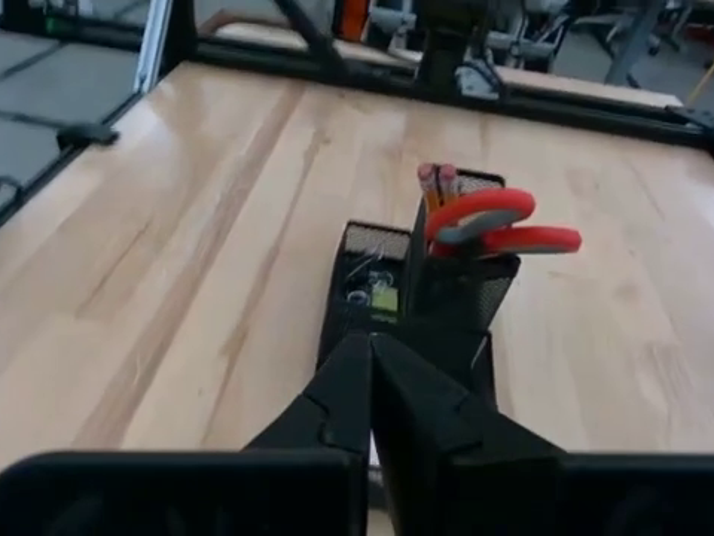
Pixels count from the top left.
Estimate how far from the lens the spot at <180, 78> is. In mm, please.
620
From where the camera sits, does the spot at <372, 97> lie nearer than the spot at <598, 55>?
Yes.
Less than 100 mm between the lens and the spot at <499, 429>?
Yes.
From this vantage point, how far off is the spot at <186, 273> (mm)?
373
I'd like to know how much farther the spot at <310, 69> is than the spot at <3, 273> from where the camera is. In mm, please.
310
